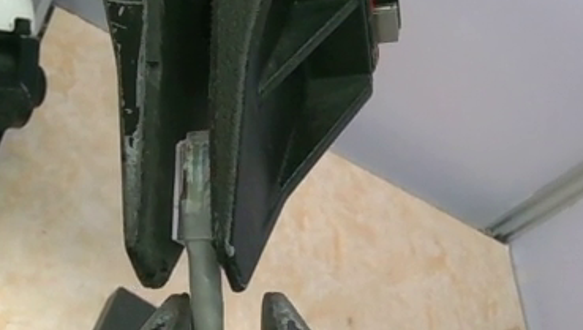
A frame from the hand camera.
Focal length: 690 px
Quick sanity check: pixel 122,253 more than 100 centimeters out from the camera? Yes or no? no
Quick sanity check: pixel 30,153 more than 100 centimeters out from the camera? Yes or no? no
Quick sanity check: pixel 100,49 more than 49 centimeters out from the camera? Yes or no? yes
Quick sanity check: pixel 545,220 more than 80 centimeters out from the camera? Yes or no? yes
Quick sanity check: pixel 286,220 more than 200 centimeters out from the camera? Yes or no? no
